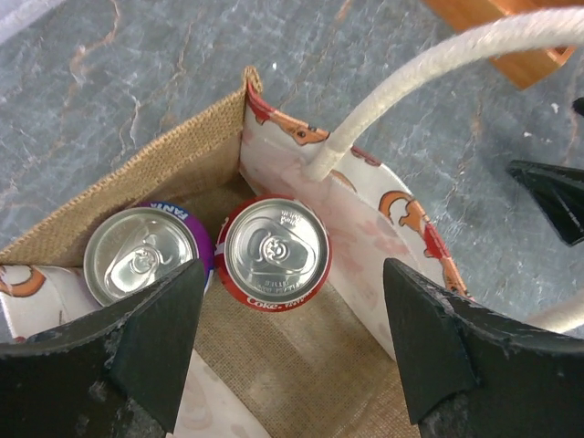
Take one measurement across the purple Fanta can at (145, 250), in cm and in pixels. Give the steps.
True size ≈ 6.0 cm
Edges: (84, 259), (211, 242)
Size in pixels = √((211 - 84)² + (259 - 242)²) = 128 px
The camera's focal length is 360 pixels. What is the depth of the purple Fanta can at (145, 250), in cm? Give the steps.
Distance = focal length · true size / size in pixels = 360 · 6.0 / 128 = 16.9 cm
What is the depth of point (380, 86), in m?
0.128
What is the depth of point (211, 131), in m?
0.161
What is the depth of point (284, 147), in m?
0.177
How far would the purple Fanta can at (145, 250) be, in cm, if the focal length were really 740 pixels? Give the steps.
Distance = focal length · true size / size in pixels = 740 · 6.0 / 128 = 34.7 cm
